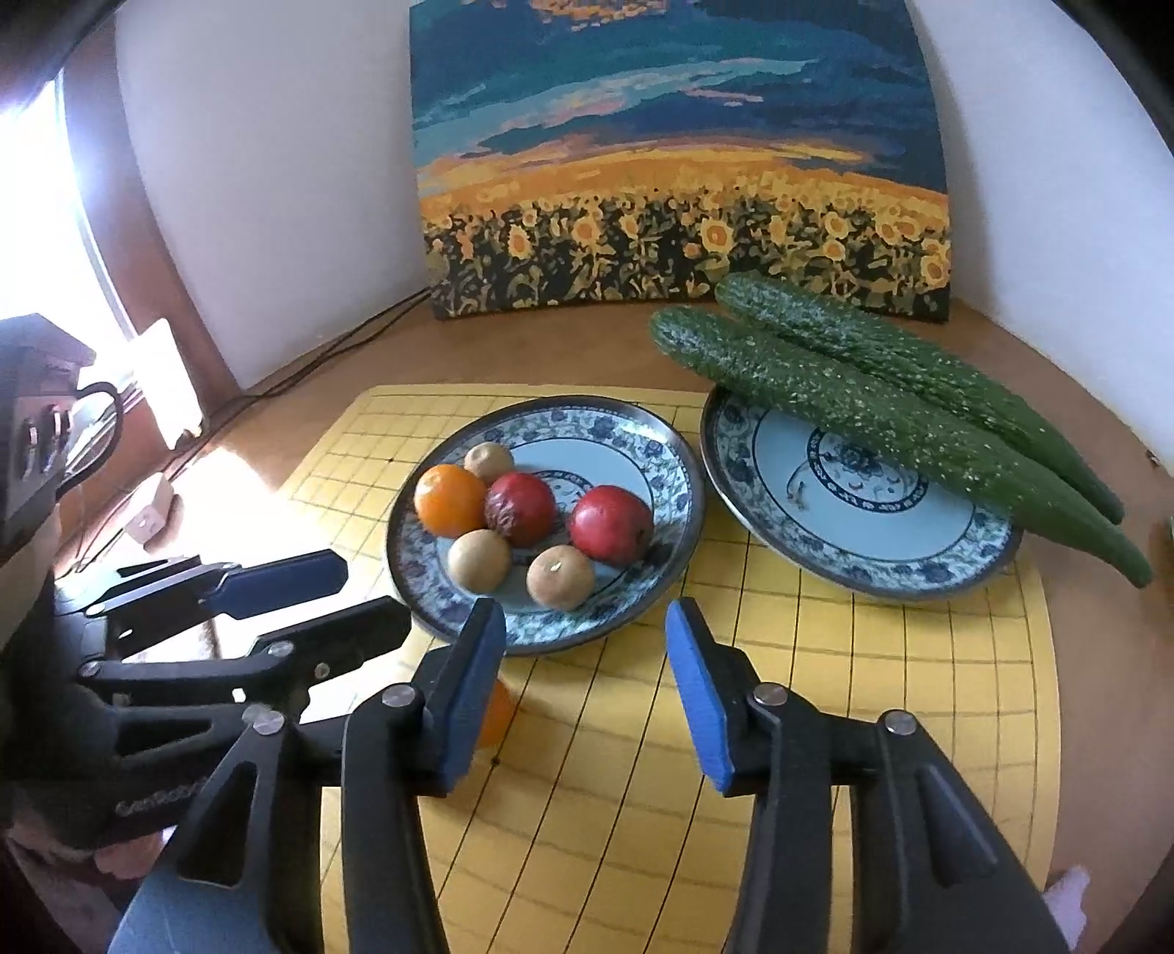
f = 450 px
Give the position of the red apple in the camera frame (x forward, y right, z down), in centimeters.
(16.0, 0.8, 1.1)
